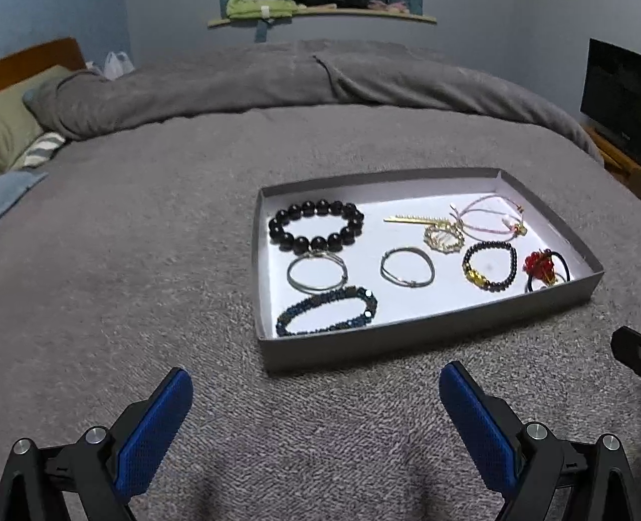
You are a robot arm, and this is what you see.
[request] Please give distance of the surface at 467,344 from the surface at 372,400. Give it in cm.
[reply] about 7.7 centimetres
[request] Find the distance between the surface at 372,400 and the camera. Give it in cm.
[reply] about 16.4 centimetres
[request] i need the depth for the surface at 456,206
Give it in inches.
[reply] about 12.6 inches
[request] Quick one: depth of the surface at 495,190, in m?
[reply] about 0.340 metres
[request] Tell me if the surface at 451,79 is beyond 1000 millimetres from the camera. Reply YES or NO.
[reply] NO
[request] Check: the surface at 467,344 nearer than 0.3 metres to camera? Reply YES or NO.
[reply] YES
